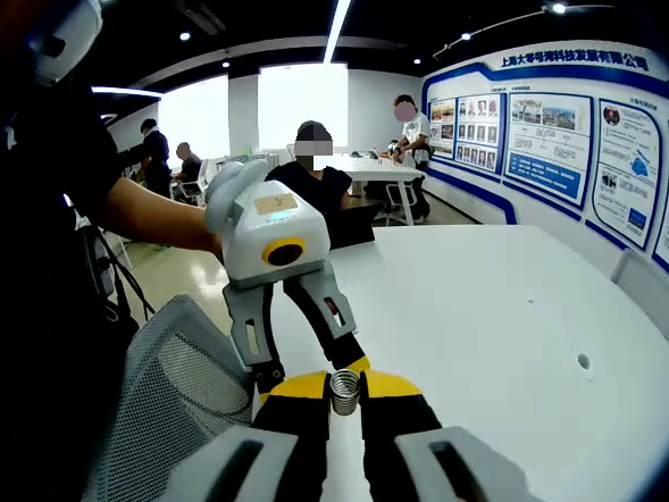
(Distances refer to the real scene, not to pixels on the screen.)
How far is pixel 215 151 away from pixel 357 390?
5.196 meters

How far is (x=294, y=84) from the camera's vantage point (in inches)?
148.30

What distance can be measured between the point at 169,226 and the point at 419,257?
585 millimetres

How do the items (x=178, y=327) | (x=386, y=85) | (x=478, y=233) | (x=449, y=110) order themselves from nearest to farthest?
(x=178, y=327) → (x=478, y=233) → (x=449, y=110) → (x=386, y=85)

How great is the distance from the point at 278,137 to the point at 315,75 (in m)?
1.462

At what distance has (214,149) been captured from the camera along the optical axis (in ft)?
13.604

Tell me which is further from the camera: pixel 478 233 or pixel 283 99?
pixel 283 99

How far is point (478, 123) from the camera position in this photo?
251.6 centimetres

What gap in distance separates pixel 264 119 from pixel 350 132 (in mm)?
1717

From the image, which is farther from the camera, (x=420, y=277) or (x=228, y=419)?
(x=420, y=277)

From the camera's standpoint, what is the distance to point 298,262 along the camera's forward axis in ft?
0.551

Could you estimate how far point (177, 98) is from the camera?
11.454ft

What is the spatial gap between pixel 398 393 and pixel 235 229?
0.120 meters

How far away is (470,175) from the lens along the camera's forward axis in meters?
2.960

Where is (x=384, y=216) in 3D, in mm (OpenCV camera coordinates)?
(579, -406, 2730)

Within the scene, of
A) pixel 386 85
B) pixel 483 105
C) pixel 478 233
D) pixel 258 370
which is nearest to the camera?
pixel 258 370

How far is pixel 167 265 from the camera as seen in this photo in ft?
7.209

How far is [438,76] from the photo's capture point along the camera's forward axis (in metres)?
3.145

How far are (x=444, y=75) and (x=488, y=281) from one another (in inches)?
166.01

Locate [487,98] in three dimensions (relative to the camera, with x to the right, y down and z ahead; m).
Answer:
(1.947, -2.025, 2.162)

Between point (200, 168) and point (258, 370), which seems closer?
point (258, 370)

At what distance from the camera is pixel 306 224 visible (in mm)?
142

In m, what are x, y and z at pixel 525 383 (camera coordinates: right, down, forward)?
(0.304, 0.211, 0.247)
